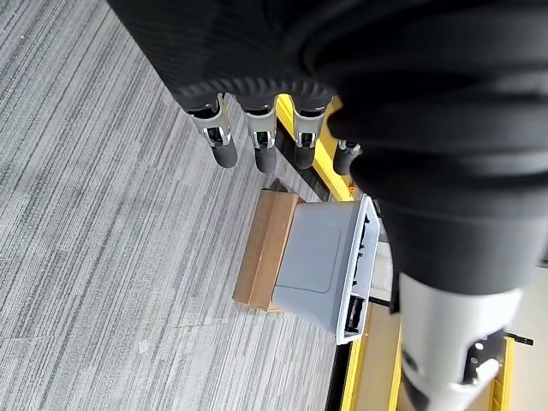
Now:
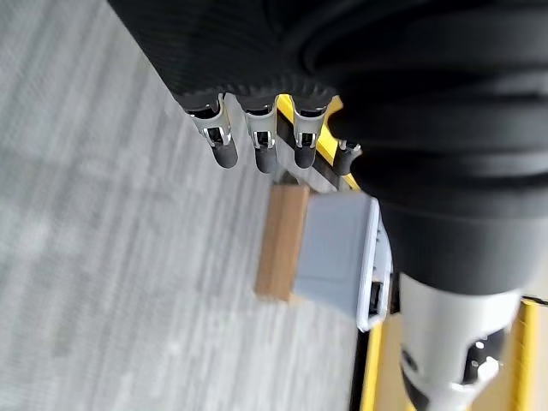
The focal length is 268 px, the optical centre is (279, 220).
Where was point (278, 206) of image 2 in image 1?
[266, 213]
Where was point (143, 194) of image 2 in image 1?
[130, 181]
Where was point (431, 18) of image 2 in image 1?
on the gripper
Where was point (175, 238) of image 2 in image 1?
[157, 230]
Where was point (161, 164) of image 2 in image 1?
[152, 155]
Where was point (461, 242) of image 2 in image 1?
on the gripper
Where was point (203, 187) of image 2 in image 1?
[192, 183]
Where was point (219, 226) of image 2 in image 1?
[204, 225]
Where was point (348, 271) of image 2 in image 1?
[328, 282]
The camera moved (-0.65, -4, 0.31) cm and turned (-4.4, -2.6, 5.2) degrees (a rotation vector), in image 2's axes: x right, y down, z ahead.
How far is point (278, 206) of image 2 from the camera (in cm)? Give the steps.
In image 1: (266, 213)
Lens distortion: small
With the camera's turn undone = (266, 213) rotated by (4.4, 2.6, -5.2) degrees = (277, 193)
Disparity in y = 193 − 206 = -13 px
Pixels from centre = 193 − 220 = -27 px
Depth = (focal length × move down − pixels from centre × move ahead) / disparity = (268 × (-4) − (-27) × 0.31) / (-13) = (-1072 − (-8.37)) / (-13) = -1063.63 / (-13) = 81.8 cm
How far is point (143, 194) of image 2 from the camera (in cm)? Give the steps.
In image 1: (130, 181)
Lens distortion: small
With the camera's turn undone = (130, 181) rotated by (4.4, 2.6, -5.2) degrees = (140, 174)
Disparity in y = 174 − 194 = -20 px
Pixels from centre = 174 − 220 = -46 px
Depth = (focal length × move down − pixels from centre × move ahead) / disparity = (268 × (-4) − (-46) × 0.31) / (-20) = (-1072 − (-14.26)) / (-20) = -1057.74 / (-20) = 52.9 cm
